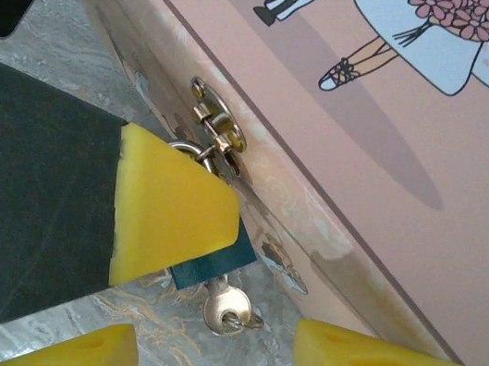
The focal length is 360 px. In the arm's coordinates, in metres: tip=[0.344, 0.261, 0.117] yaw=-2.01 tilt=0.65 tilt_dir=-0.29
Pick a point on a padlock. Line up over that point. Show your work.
Padlock: at (213, 261)
Where the gripper would land: (237, 307)
Offset right in the picture ≈ -0.001 m
Offset up in the picture ≈ 0.021 m
Picture right, in the arm's axes = (cos(yaw), sin(yaw)) = (cos(-2.01), sin(-2.01)) = (-0.425, -0.905)
Picture up, in the arm's axes = (-sin(yaw), cos(yaw)) = (0.905, -0.425)
Move = offset right * picture right + offset up * picture up = -0.001 * (-0.425, -0.905) + 0.021 * (0.905, -0.425) = (0.019, -0.008) m
Target = tip + move = (0.344, 0.261) + (0.019, -0.008) = (0.363, 0.253) m
Length of the move = sqrt(0.019^2 + (-0.008)^2) = 0.021 m
Already lined up (within 0.02 m)? 0.021 >= 0.02, so no
